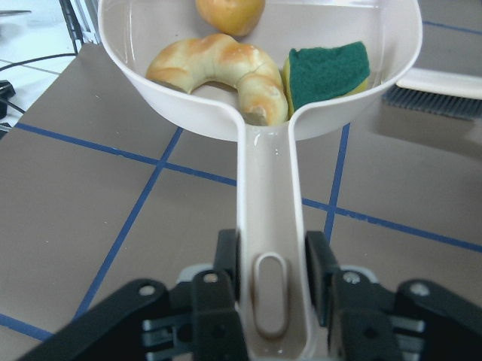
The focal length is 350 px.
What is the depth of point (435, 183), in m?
0.527
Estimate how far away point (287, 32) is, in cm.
28.5
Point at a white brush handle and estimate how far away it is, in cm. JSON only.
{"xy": [425, 80], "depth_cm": 58.4}
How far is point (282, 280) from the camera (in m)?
0.146
